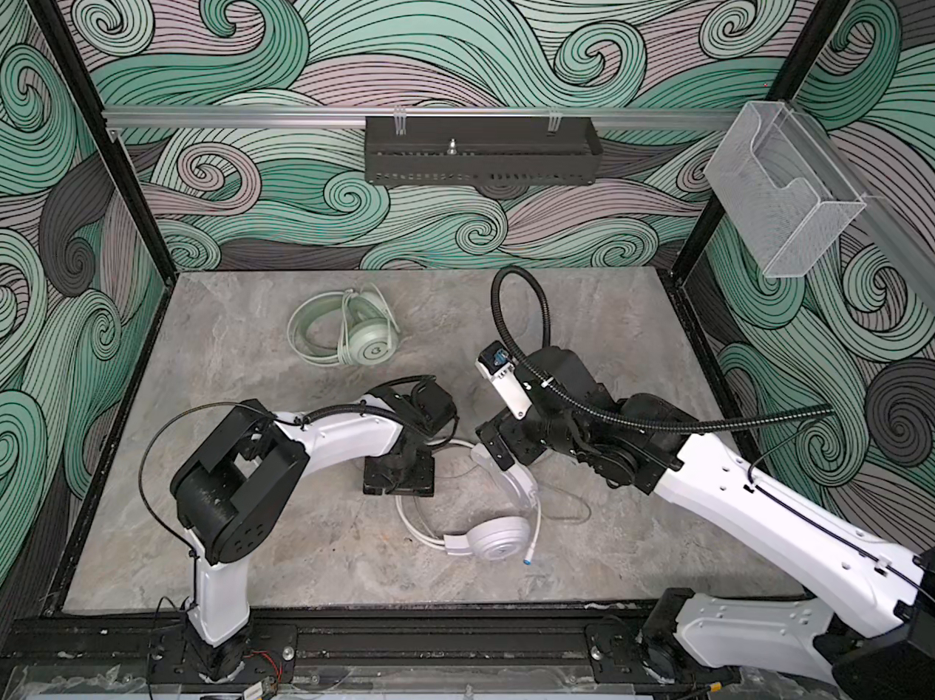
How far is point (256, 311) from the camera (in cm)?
117.3
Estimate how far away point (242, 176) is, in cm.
110.5
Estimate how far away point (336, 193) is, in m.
1.144
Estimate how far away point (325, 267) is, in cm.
126.2
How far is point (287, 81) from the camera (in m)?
0.953
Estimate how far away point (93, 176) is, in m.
0.994
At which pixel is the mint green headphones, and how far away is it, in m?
(349, 328), 1.036 m
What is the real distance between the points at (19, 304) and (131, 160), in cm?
39.9
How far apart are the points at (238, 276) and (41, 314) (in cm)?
45.8
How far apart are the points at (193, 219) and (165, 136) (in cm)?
19.6
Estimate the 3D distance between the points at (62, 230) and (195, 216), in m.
0.309
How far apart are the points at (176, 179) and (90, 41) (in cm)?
27.7
